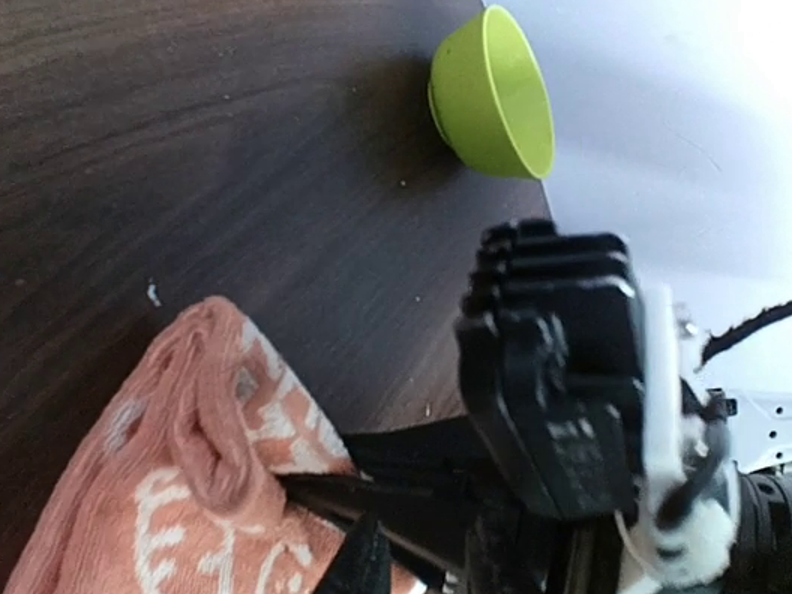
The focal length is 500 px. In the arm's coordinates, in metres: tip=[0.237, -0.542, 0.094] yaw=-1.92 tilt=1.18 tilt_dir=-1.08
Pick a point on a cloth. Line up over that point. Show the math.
Cloth: at (168, 519)
Where the gripper would land: (196, 488)
Offset right in the image ≈ -0.018 m
Offset up in the image ≈ -0.007 m
Image right, in the arm's axes = (cos(yaw), sin(yaw)) = (cos(-1.92), sin(-1.92)) = (-0.342, -0.940)
Image up, in the arm's axes = (-sin(yaw), cos(yaw)) = (0.940, -0.342)
Move = offset right * image right + offset up * image up = -0.018 * (-0.342, -0.940) + (-0.007) * (0.940, -0.342) = (0.000, 0.019) m
Target = tip + move = (0.237, -0.542) + (0.000, 0.019) = (0.237, -0.523) m
Length of the move = sqrt(0.000^2 + 0.019^2) = 0.019 m
Lined up before moving (within 0.02 m)? 0.019 < 0.02, so yes
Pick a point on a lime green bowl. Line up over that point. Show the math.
Lime green bowl: at (486, 90)
Where the gripper would land: (196, 488)
Offset right in the image ≈ 0.100 m
Offset up in the image ≈ 0.190 m
Image right, in the arm's axes = (cos(yaw), sin(yaw)) = (cos(-1.92), sin(-1.92)) = (-0.342, -0.940)
Image up, in the arm's axes = (-sin(yaw), cos(yaw)) = (0.940, -0.342)
Move = offset right * image right + offset up * image up = 0.100 * (-0.342, -0.940) + 0.190 * (0.940, -0.342) = (0.144, -0.159) m
Target = tip + move = (0.237, -0.542) + (0.144, -0.159) = (0.381, -0.701) m
Length of the move = sqrt(0.144^2 + (-0.159)^2) = 0.215 m
Lined up before moving (within 0.02 m)? 0.215 >= 0.02, so no
